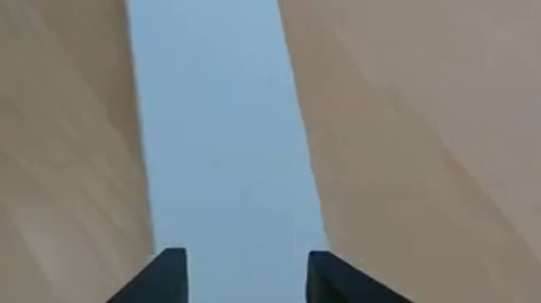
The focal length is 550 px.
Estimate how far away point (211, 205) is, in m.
0.178
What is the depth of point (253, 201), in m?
0.179
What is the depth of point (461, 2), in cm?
20.7
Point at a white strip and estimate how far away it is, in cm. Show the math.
Pixel: (231, 188)
Edge pixels: (144, 151), (302, 126)
Apparent size = √((302 - 144)² + (151 - 126)²) = 160 px
Physical size ≈ 5.5 cm
Distance = focal length × physical size / apparent size = 550 × 5.5 / 160 = 18.9 cm
